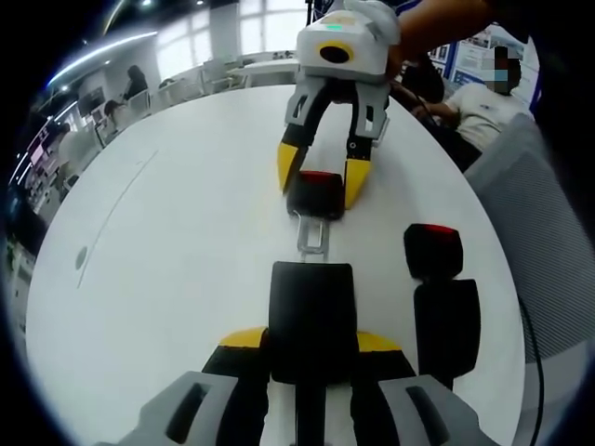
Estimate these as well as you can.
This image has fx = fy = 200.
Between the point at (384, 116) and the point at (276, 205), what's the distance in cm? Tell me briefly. Somewhere around 13.7 cm.
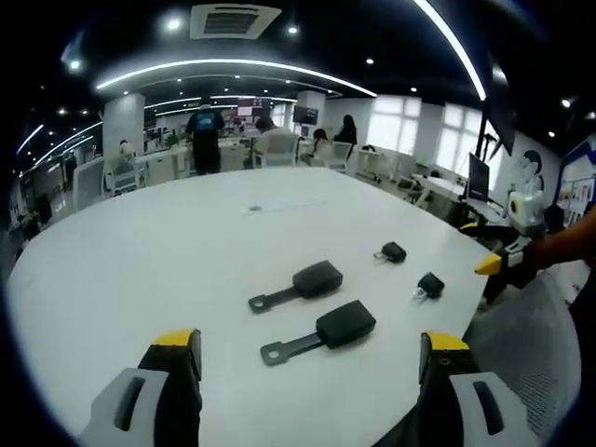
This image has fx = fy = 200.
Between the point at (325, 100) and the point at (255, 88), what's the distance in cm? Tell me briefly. Somewhere around 230.2 cm.
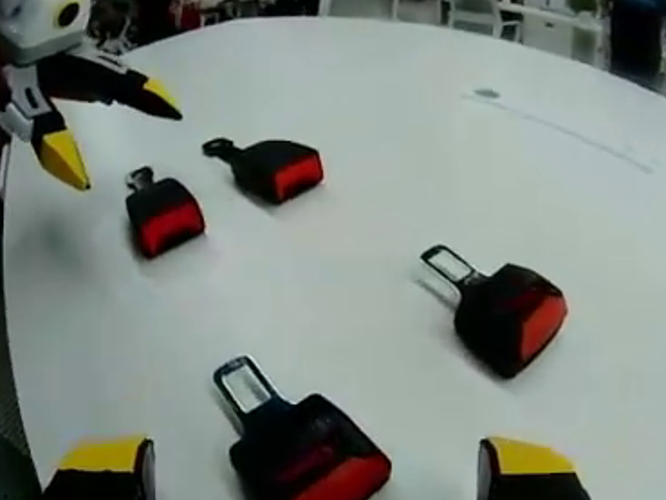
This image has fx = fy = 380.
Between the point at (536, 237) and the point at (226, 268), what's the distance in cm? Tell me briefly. Somewhere around 23.2 cm.
